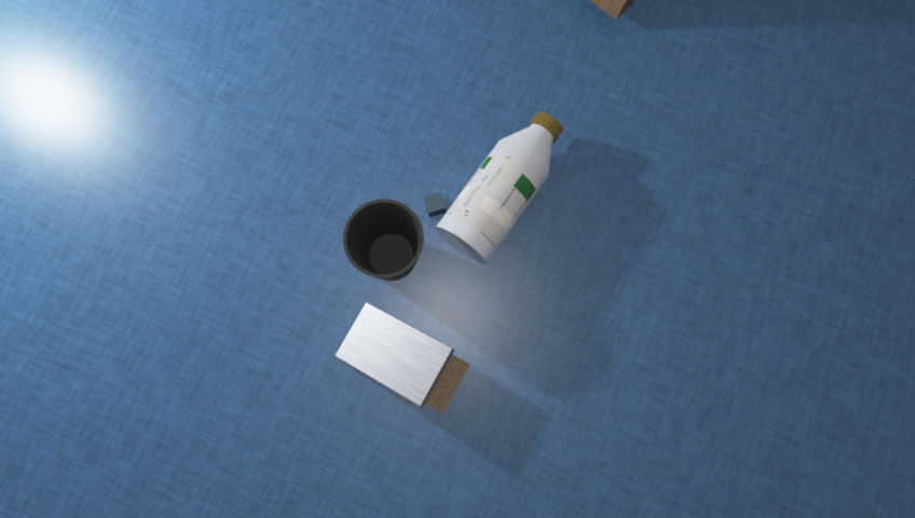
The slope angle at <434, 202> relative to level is 0°.
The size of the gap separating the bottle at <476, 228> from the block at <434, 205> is 7 mm.
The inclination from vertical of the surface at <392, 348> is 68°.
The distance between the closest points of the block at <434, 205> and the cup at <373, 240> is 26 mm.
